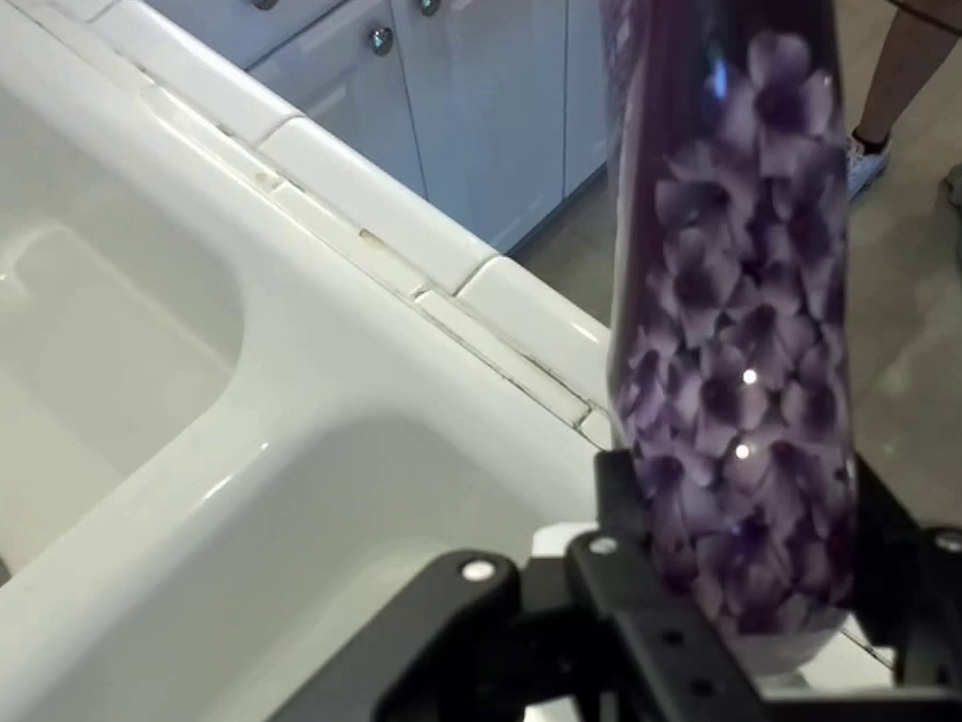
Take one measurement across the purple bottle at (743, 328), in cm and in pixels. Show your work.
Real size ≈ 4.0 cm
Edges: (613, 332), (842, 325)
Size in pixels = sqrt((842 - 613)^2 + (332 - 325)^2) = 229 px
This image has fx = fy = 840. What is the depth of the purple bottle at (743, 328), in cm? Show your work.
Depth = focal length * real size / size in pixels = 840 * 4.0 / 229 = 14.7 cm
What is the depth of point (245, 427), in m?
0.433
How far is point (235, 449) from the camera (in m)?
0.428
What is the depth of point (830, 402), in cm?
14.5
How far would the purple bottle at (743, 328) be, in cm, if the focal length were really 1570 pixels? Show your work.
Depth = focal length * real size / size in pixels = 1570 * 4.0 / 229 = 27.4 cm
